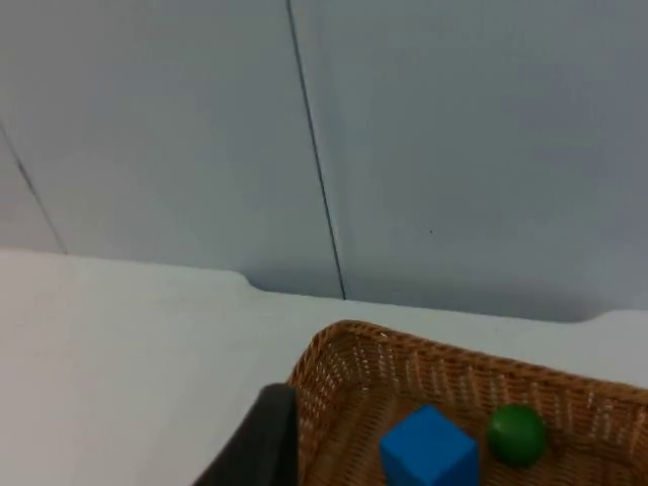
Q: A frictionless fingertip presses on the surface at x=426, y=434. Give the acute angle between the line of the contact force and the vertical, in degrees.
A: 1°
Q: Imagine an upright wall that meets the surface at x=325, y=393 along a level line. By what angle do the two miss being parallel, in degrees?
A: 23°
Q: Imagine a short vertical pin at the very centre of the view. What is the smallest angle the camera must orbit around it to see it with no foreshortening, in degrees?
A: 33°
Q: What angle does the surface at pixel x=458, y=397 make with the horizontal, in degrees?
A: 74°
